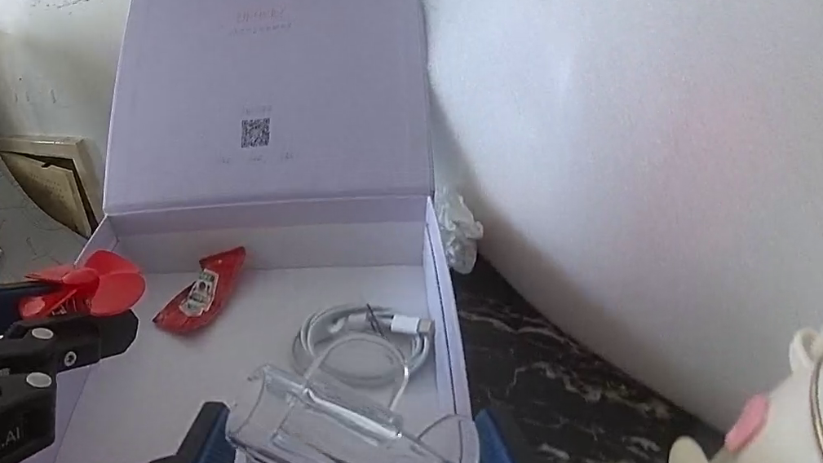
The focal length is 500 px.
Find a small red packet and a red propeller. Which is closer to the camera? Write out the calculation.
Small red packet: pixel (199, 302), depth ≈ 31.3 cm
Red propeller: pixel (108, 284), depth ≈ 16.3 cm
Depths: 16.3 < 31.3
Closer to the camera: red propeller
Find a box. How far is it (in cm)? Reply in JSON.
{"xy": [272, 104], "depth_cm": 30.7}
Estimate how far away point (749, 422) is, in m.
0.130
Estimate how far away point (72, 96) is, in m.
0.733
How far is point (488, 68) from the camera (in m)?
0.268
